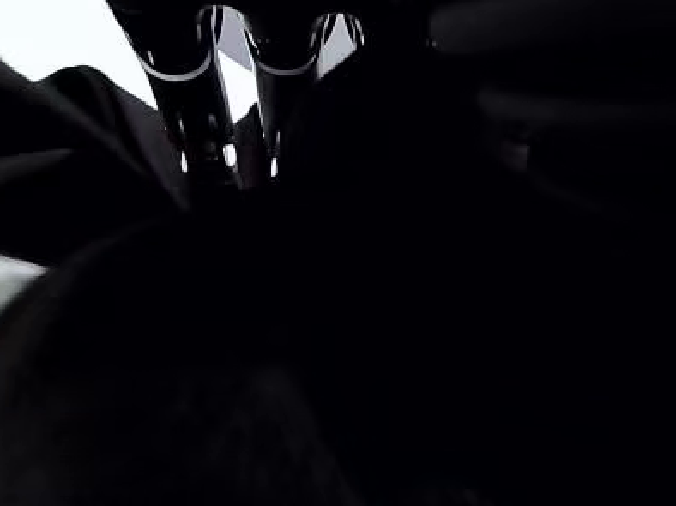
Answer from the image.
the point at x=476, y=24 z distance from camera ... 60 millimetres
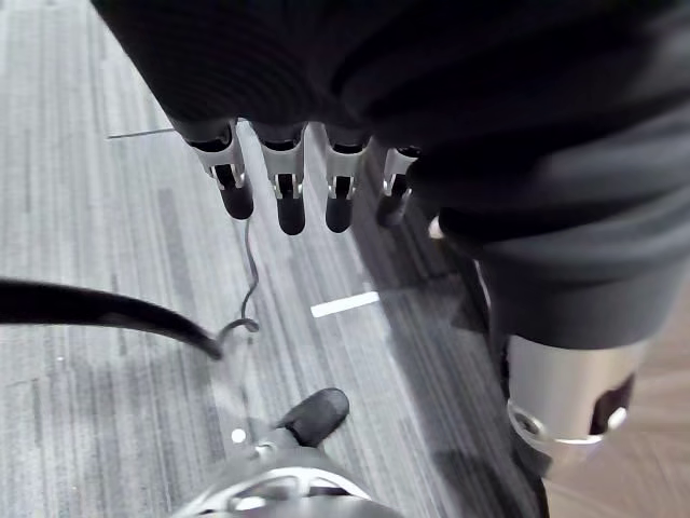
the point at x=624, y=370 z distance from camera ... 66 millimetres
